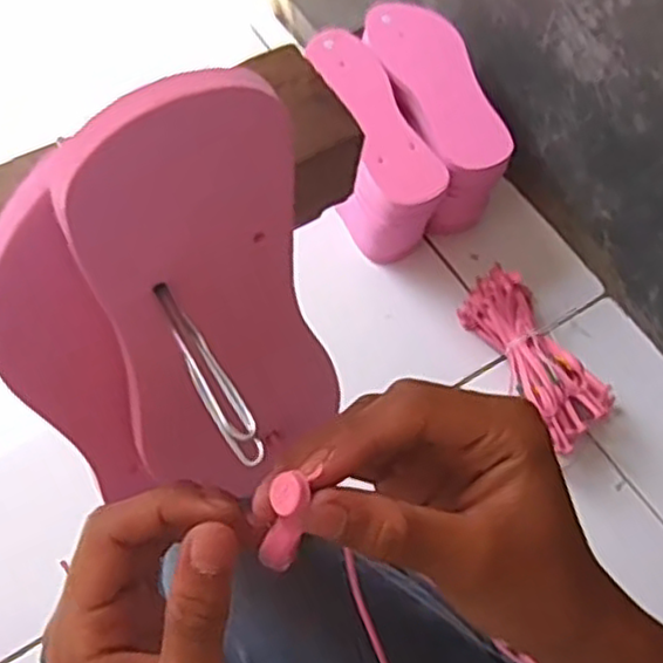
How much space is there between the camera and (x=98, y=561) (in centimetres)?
25.4

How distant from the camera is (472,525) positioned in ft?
0.81

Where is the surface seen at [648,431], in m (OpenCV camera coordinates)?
(0.342, 0.109, 0.844)

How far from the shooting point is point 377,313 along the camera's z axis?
0.90m

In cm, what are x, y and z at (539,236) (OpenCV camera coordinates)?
(24.9, -11.2, 96.1)

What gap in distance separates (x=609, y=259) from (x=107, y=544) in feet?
2.54

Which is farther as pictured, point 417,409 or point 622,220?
point 622,220

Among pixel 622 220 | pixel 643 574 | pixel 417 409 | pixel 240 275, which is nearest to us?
pixel 417 409

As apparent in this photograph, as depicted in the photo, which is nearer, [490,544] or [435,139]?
[490,544]

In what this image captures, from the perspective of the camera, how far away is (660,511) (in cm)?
80.3

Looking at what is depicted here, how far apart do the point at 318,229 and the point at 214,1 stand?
0.46 metres

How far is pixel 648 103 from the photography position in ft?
2.51

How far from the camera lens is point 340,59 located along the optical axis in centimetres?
88.5

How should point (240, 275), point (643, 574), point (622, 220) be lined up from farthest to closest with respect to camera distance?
1. point (622, 220)
2. point (643, 574)
3. point (240, 275)

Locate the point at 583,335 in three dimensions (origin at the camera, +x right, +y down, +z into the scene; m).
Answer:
(0.289, 0.006, 0.906)

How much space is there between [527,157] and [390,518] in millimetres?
793

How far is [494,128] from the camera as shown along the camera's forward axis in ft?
2.77

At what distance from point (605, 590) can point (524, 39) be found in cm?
72.3

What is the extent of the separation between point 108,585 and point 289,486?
77 mm

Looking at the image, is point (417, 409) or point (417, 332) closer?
point (417, 409)

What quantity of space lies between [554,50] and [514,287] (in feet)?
0.80

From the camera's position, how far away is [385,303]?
2.938ft

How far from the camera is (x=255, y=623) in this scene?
440 millimetres
